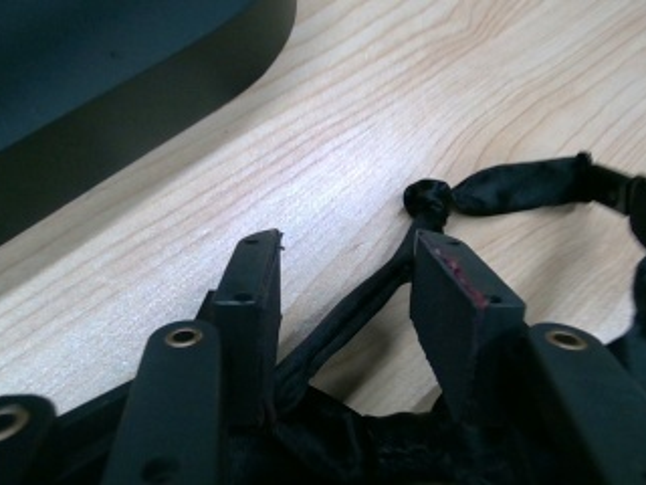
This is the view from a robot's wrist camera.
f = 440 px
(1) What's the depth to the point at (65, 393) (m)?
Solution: Estimated at 0.105 m.
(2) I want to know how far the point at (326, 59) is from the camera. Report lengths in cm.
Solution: 16.3 cm, roughly.
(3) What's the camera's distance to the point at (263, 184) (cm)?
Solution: Estimated at 13.6 cm.
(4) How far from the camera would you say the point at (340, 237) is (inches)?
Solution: The depth is 5.1 in.
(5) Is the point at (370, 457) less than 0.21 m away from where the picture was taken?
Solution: Yes
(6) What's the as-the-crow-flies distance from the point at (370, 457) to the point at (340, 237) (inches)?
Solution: Looks like 2.4 in.
